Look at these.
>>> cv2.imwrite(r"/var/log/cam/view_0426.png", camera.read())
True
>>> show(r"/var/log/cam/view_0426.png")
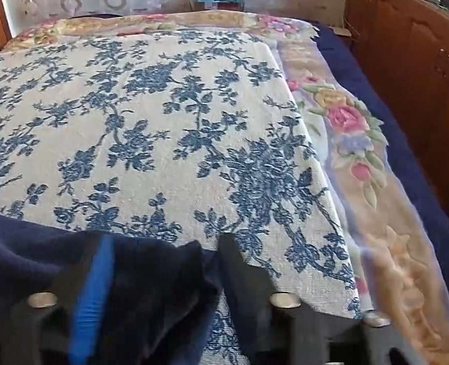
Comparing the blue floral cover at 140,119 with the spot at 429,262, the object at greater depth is the spot at 429,262.
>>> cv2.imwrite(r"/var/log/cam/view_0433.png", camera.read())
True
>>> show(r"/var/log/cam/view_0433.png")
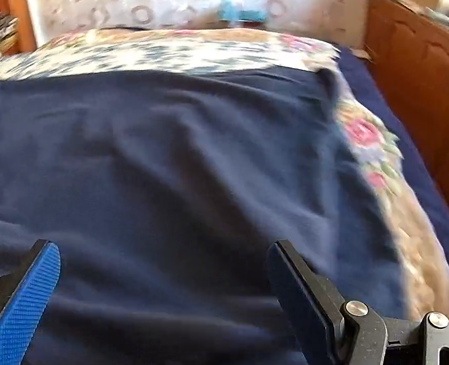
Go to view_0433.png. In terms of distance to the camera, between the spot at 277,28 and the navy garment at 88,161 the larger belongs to the spot at 277,28.
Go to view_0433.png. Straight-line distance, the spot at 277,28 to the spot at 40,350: 206.7 centimeters.
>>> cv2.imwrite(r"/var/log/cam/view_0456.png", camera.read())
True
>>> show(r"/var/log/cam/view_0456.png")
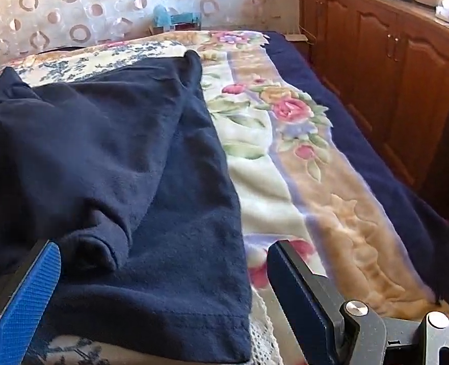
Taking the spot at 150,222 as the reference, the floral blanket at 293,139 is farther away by 47.1 centimeters.
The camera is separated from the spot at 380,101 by 121.7 centimeters.
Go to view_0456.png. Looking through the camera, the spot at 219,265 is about 15.6 centimeters away.
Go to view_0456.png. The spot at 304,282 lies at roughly 8.9 centimeters from the camera.
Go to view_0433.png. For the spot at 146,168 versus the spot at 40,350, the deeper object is the spot at 146,168.
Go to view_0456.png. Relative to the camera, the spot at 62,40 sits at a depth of 184.0 centimeters.
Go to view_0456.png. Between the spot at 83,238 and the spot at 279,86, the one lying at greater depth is the spot at 279,86.
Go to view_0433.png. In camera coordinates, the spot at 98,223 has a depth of 16.0 centimeters.
